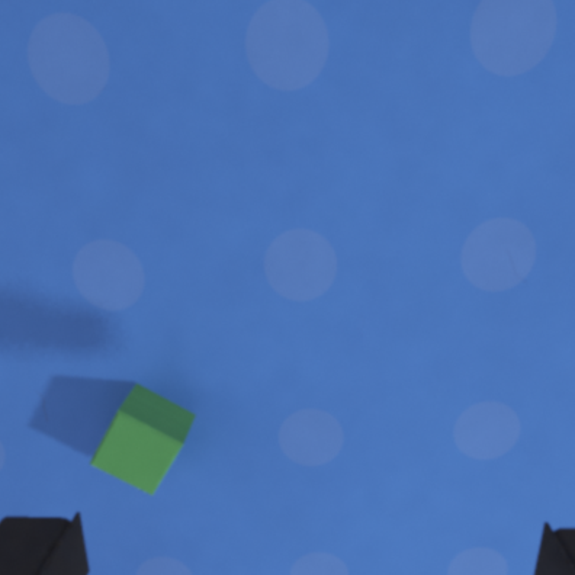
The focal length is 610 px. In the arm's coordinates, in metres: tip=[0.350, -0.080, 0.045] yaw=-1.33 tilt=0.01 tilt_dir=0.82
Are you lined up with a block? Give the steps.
Block: at (143, 439)
Spot straight below the gripper: (315, 364)
Error right in the picture ≈ -0.051 m
Error up in the picture ≈ -0.016 m
Picture right, in the arm's axes = (cos(yaw), sin(yaw)) = (cos(-1.33), sin(-1.33)) = (0.238, -0.971)
Picture up, in the arm's axes = (-sin(yaw), cos(yaw)) = (0.971, 0.238)
Move = error right × picture right + error up × picture up = -0.051 × (0.238, -0.971) + (-0.016) × (0.971, 0.238) = (-0.028, 0.046) m
Goal = tip + move = (0.350, -0.080) + (-0.028, 0.046) = (0.322, -0.034) m
Length of the move = √((-0.028)² + 0.046²) = 0.054 m
Lined up (within 0.02 m)? 0.054 ≥ 0.02, so no
